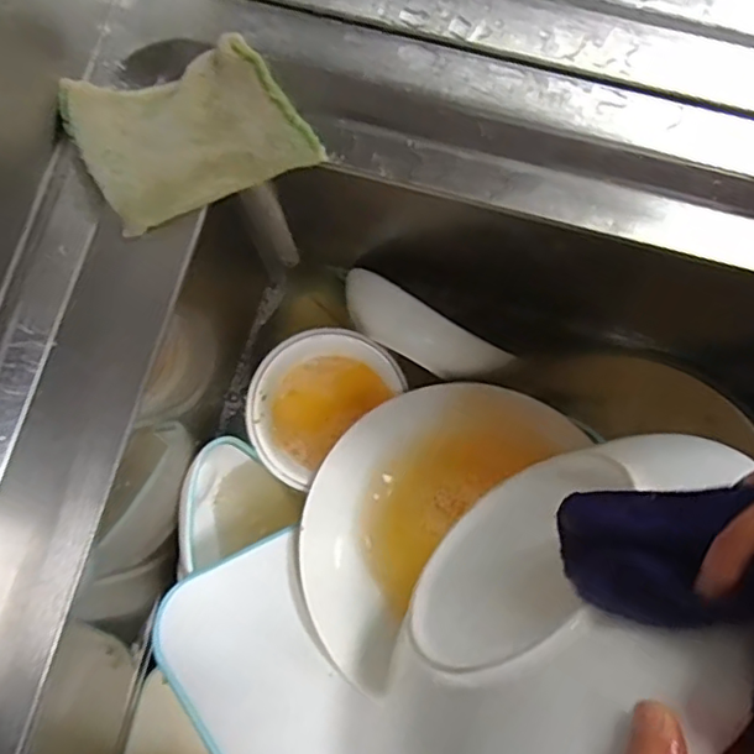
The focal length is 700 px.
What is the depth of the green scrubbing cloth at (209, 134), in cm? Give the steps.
Endpoints: (84, 163), (280, 87)
True span ≈ 10.6 cm
Span in pixels = √((280 - 84)² + (163 - 87)²) = 210 px
Depth = focal length × true span / span in pixels = 700 × 10.6 / 210 = 35.3 cm
